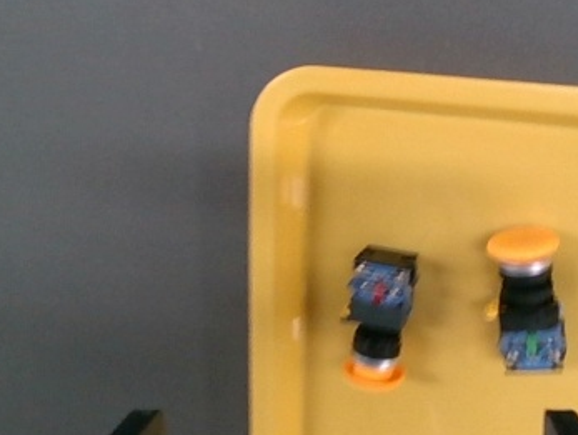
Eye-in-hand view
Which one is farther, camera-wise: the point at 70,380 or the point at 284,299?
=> point at 70,380
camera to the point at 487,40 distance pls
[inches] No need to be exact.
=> 13
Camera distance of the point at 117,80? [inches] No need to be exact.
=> 17
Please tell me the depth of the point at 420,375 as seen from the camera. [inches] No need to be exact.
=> 16
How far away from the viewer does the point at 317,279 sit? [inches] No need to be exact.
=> 16
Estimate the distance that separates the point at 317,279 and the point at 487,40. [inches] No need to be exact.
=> 7
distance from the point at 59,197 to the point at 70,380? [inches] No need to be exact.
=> 6
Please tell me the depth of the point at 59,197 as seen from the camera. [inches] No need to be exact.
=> 19
